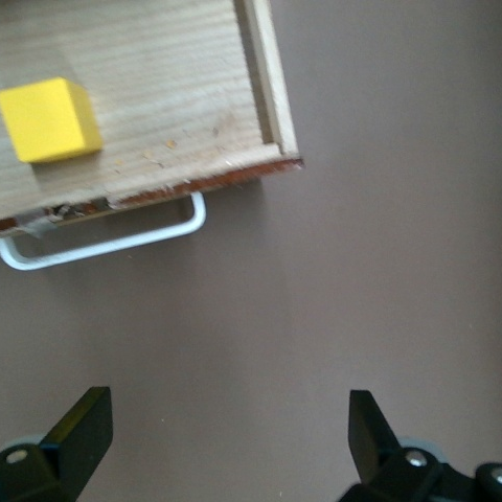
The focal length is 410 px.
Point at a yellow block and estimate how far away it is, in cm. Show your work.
Location: (47, 114)
Opposite edges: (39, 82), (58, 159)
Size in pixels = √((58 − 39)² + (159 − 82)²) = 79 px
Real size ≈ 5.3 cm
Depth = focal length × real size / size in pixels = 410 × 5.3 / 79 = 27.5 cm
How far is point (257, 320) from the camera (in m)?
0.49
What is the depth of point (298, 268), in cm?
48.8
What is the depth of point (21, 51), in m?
0.32
